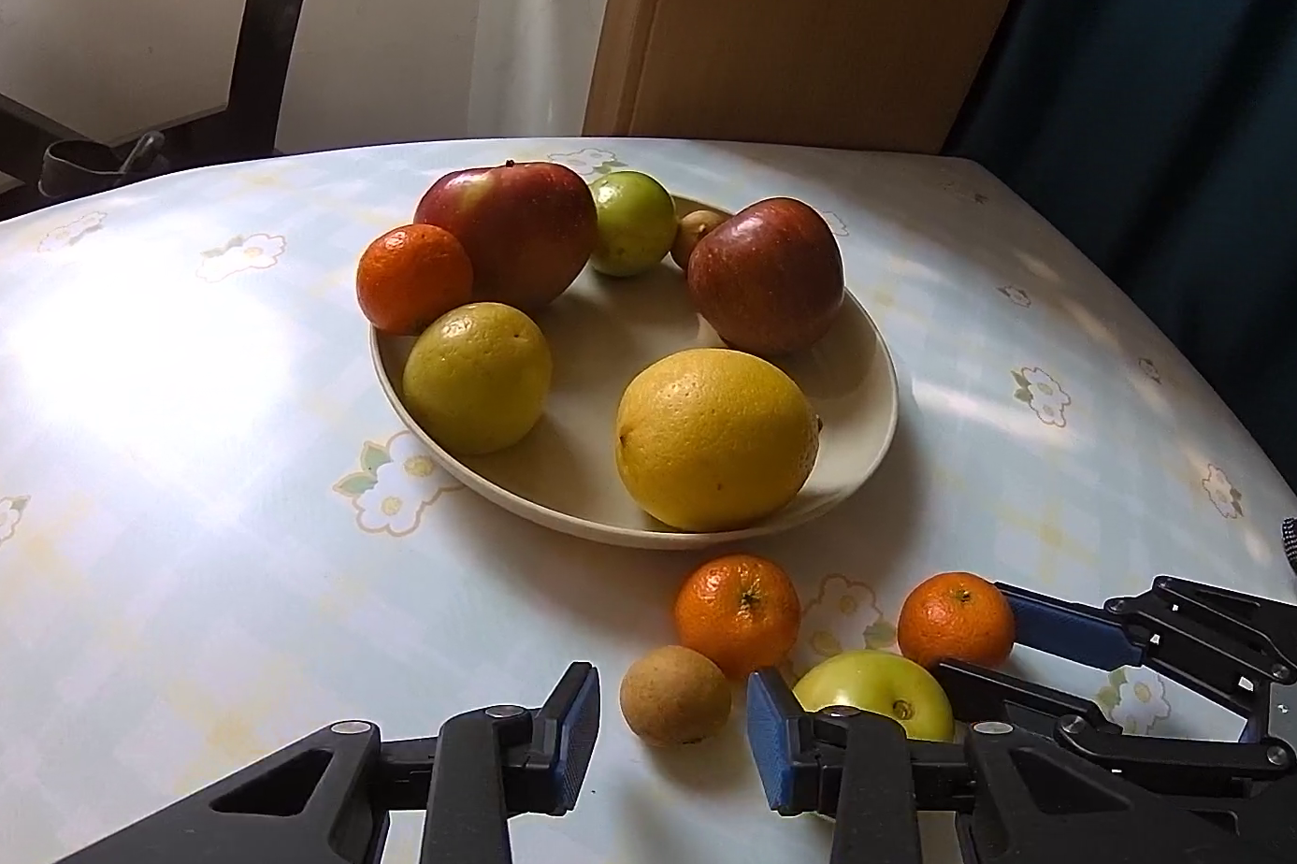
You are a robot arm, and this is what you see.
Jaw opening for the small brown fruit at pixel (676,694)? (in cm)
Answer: 3cm.
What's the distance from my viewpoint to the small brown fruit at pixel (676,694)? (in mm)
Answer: 172mm.
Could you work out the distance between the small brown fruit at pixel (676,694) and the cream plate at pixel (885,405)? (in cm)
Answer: 14cm.
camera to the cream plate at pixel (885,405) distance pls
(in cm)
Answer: 25cm.
